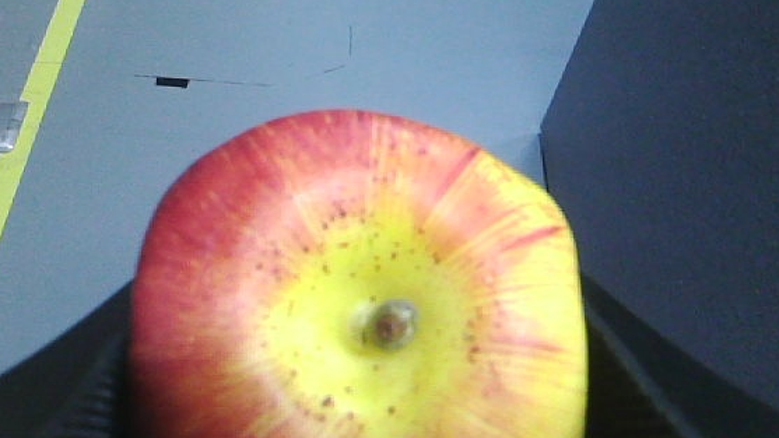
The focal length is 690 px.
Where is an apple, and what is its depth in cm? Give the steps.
Position in the image: (358, 325)
Edges: (133, 302), (581, 302)
Size in the image = 581 - 133 = 448 px
Physical size ≈ 6.6 cm
Depth = focal length × physical size / size in the image = 690 × 6.6 / 448 = 10.2 cm
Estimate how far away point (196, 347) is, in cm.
9.5
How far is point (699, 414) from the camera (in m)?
0.084
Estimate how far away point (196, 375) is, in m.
0.094
